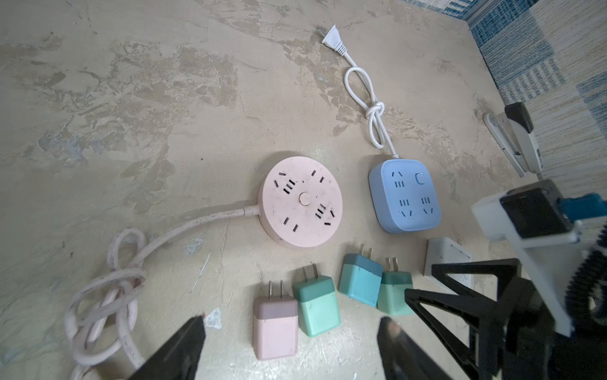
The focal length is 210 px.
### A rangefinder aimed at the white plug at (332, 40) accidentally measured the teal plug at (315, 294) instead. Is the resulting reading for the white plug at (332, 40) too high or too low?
too low

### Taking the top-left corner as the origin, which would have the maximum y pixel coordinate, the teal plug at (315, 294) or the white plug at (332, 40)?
the teal plug

